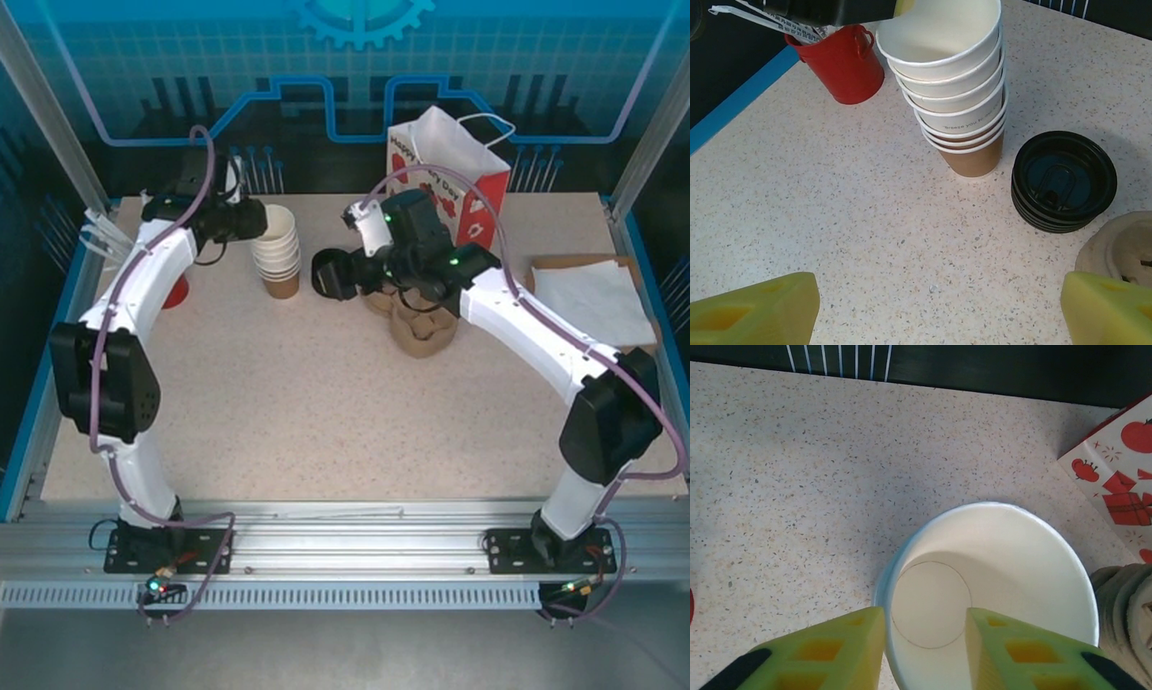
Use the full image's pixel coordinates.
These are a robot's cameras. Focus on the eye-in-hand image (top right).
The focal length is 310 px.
Input: Looking at the image, is the cups at (956, 90) situated on the gripper's left or right?
Output: Right
Input: How far is the cups at (956, 90) displaced vertically from the end effector's aim, in the end effector frame?
Output: 27mm up
Input: tcp to the cups at (956, 90) along the approach axis, how far
Output: Around 153mm
